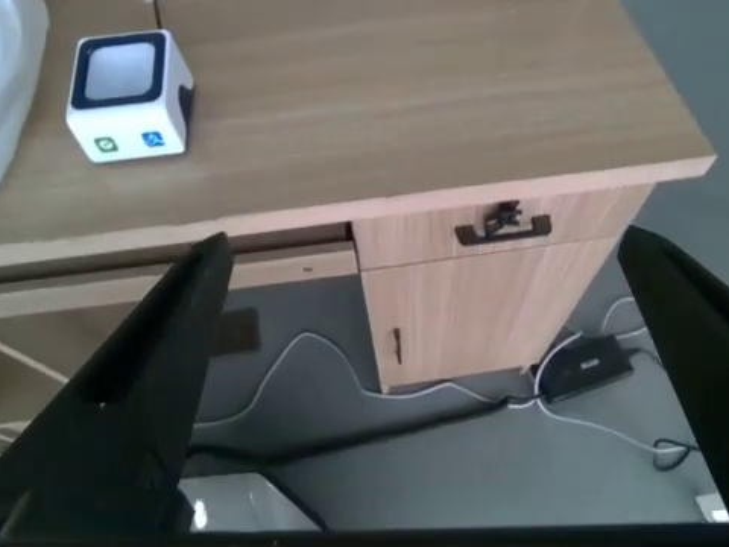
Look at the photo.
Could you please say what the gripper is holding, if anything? The gripper doesn't appear to be holding anything between its fingers.
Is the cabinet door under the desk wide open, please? No, it's closed.
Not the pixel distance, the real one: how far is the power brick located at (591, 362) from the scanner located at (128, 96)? 1056 mm.
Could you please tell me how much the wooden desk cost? The photo doesn't show what the desk cost, so I can't tell.
